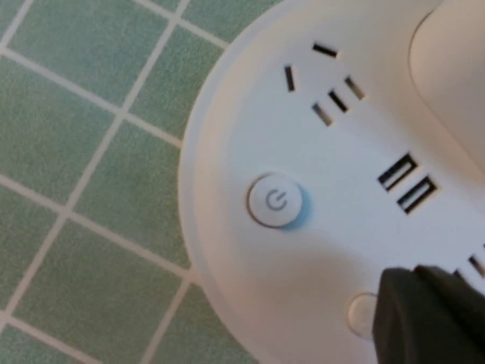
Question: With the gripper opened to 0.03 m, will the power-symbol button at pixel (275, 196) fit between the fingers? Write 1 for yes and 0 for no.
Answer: 1

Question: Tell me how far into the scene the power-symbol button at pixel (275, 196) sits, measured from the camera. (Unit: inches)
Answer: ~5.4 in

